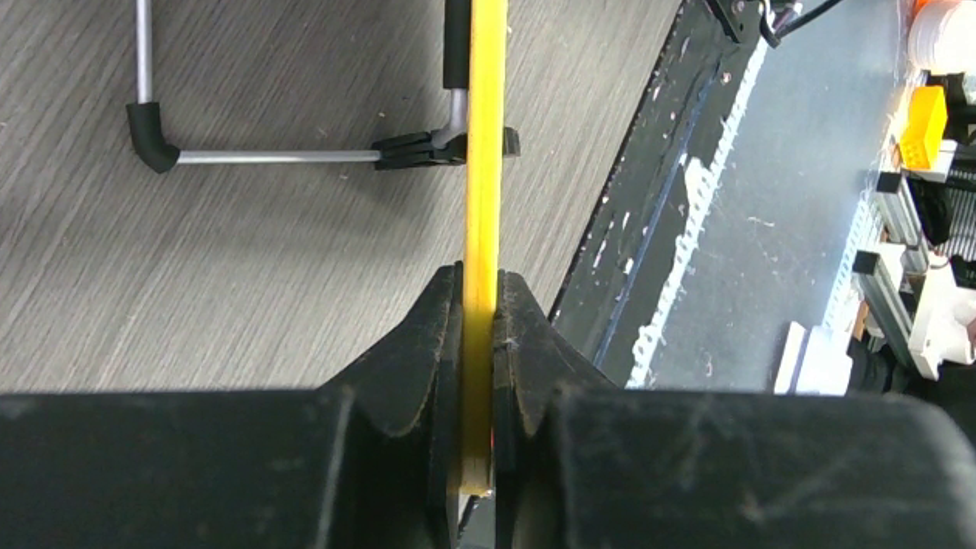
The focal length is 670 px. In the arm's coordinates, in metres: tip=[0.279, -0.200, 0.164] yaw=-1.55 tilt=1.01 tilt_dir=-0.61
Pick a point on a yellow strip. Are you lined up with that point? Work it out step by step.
Yellow strip: pixel (473, 279)
Going straight down, the gripper lands at: (209, 213)
Offset right in the picture: about -0.021 m (as if seen from straight overhead; perspective puts the point's pixel right of the landing spot)
Offset up in the picture: about 0.008 m (as if seen from straight overhead; perspective puts the point's pixel below the landing spot)
Picture right, in the arm's axes = (cos(yaw), sin(yaw)) = (cos(-1.55), sin(-1.55)) = (0.021, -1.000)
Picture up, in the arm's axes = (-sin(yaw), cos(yaw)) = (1.000, 0.021)
Move = offset right * picture right + offset up * picture up = -0.021 * (0.021, -1.000) + 0.008 * (1.000, 0.021) = (0.008, 0.021) m
Goal = tip + move = (0.279, -0.200) + (0.008, 0.021) = (0.287, -0.179) m
Distance to move = sqrt(0.008^2 + 0.021^2) = 0.022 m
Lined up (within 0.02 m)? 0.022 >= 0.02, so no
